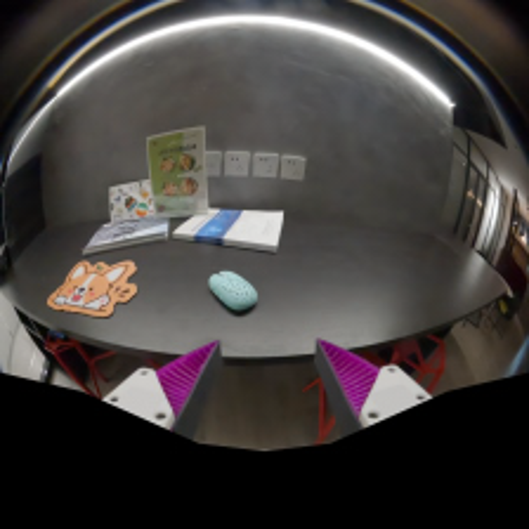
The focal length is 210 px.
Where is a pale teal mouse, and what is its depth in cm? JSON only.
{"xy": [232, 291], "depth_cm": 34.0}
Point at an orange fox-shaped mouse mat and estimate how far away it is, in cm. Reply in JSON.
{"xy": [95, 289], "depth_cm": 33.2}
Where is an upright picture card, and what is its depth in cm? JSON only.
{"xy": [175, 168], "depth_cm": 59.2}
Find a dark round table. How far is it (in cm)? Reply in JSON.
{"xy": [331, 284], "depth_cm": 42.4}
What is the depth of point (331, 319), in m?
0.335
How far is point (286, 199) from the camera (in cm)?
75.7
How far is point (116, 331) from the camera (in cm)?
26.2
